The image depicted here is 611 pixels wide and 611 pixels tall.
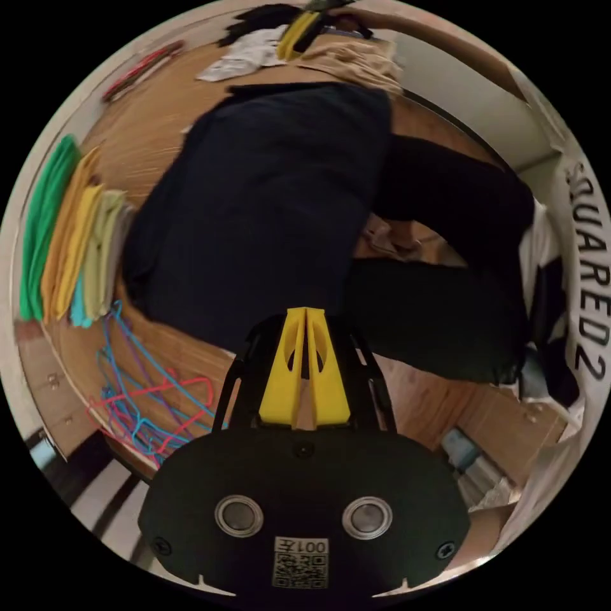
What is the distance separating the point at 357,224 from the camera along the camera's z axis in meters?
0.231
